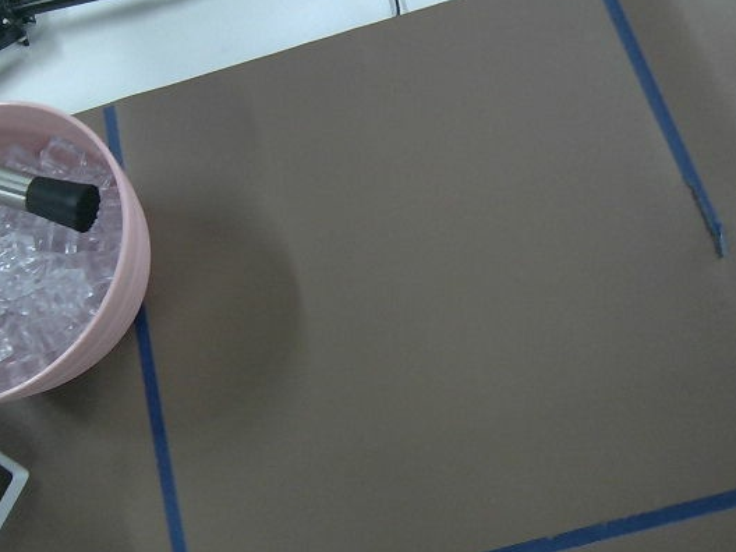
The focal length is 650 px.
**Question:** What's the length of the vector from the surface at (262, 87) to the surface at (170, 406)? Use cm. No need to be exact.
**Answer:** 25 cm

**Question:** I want to know how far the surface at (509, 311) is from the camera. Use cm. No need to be exact.
**Answer:** 44 cm

**Question:** Please verify whether the lens is less than 31 cm from the surface at (262, 87). Reply YES or NO.
**Answer:** NO

**Question:** please estimate depth for the surface at (34, 361)
Use cm. No need to be exact.
**Answer:** 42 cm

**Question:** depth from camera for the surface at (237, 509)
Use cm. No need to be exact.
**Answer:** 43 cm

